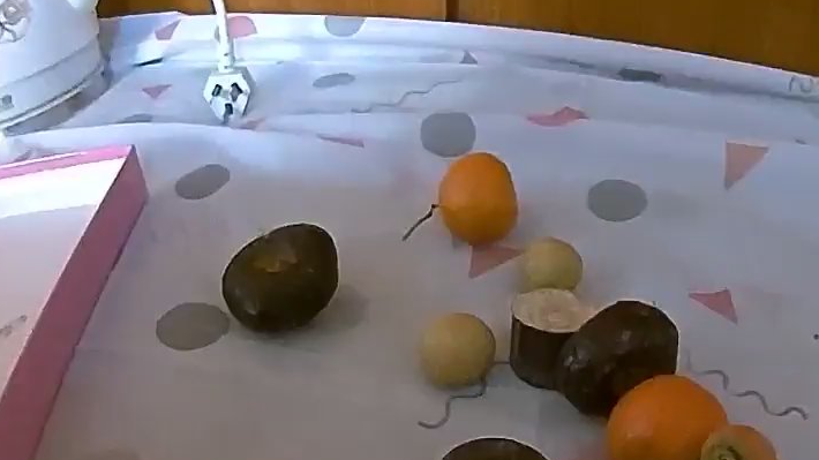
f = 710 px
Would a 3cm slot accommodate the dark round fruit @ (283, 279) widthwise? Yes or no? No
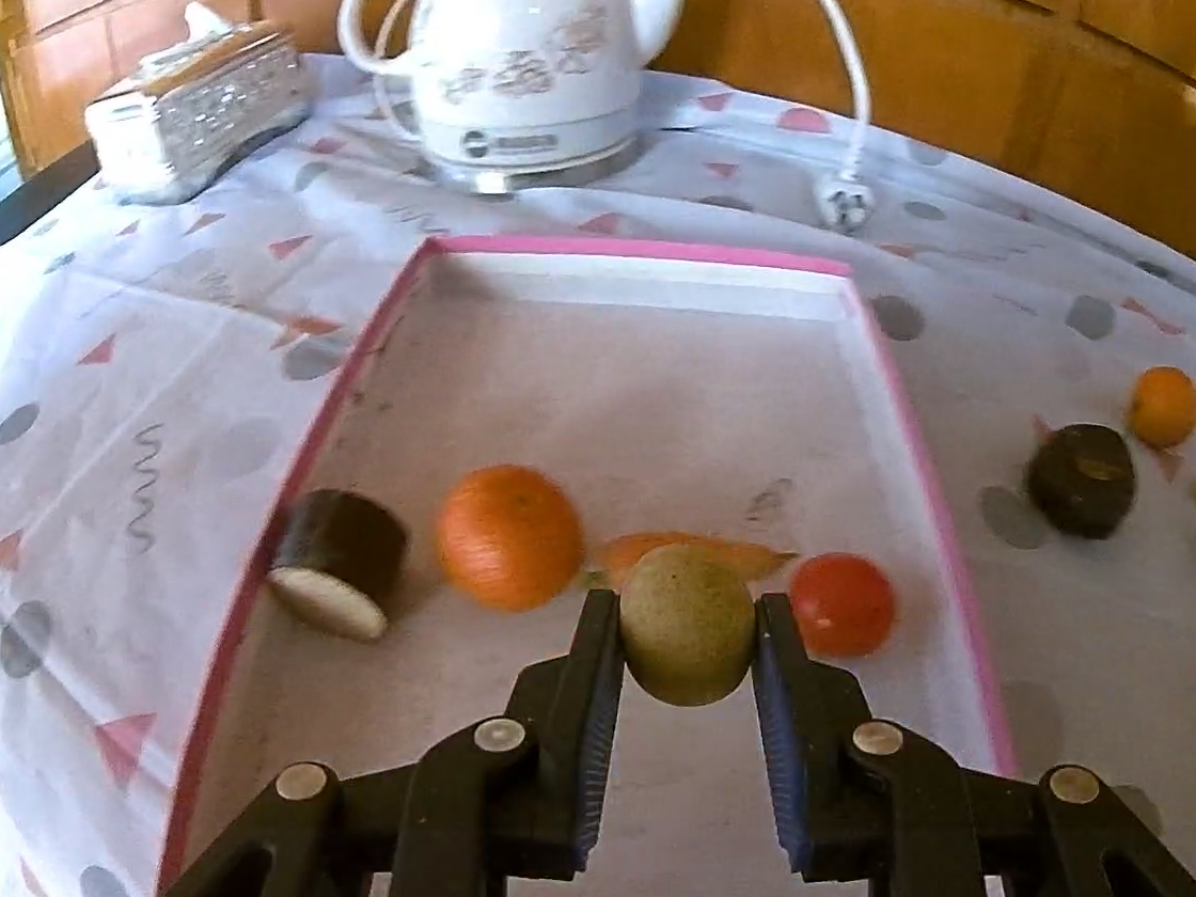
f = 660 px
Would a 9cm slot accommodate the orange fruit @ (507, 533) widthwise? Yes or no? Yes
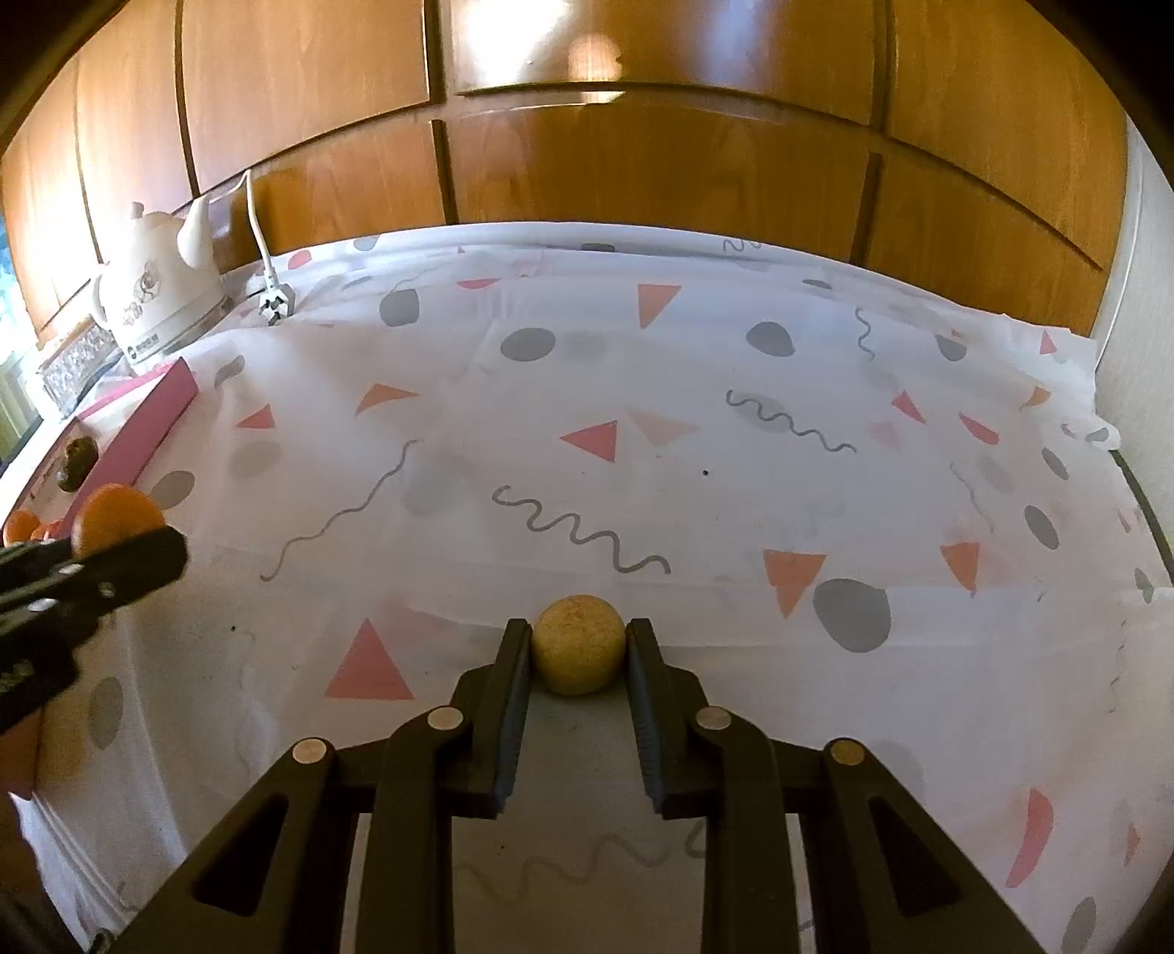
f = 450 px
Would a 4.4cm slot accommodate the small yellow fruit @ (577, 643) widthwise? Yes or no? Yes
